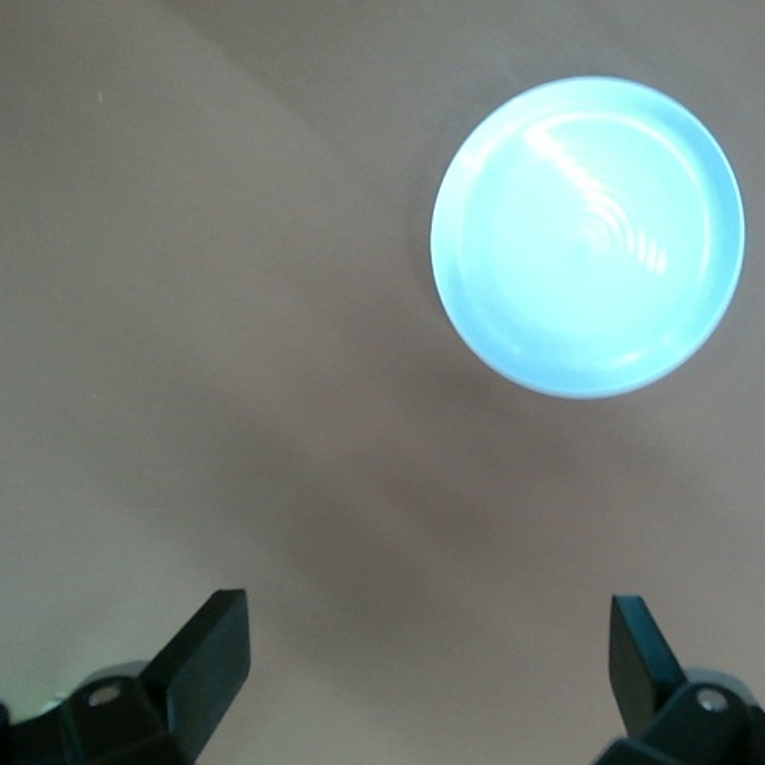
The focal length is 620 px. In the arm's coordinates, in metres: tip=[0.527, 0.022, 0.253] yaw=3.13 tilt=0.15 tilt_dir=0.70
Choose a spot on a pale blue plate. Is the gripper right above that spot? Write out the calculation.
Pale blue plate: pixel (587, 239)
Going straight down, the gripper lands at: (498, 395)
Offset right in the image ≈ 0.054 m
Offset up in the image ≈ 0.100 m
Image right, in the arm's axes = (cos(yaw), sin(yaw)) = (cos(3.13), sin(3.13)) = (-1.000, 0.012)
Image up, in the arm's axes = (-sin(yaw), cos(yaw)) = (-0.012, -1.000)
Move = offset right × image right + offset up × image up = 0.054 × (-1.000, 0.012) + 0.100 × (-0.012, -1.000) = (-0.055, -0.099) m
New position = tip + move = (0.527, 0.022) + (-0.055, -0.099) = (0.472, -0.077) m
Length of the move = √((-0.055)² + (-0.099)²) = 0.113 m
Lined up (within 0.02 m)? 0.113 ≥ 0.02, so no
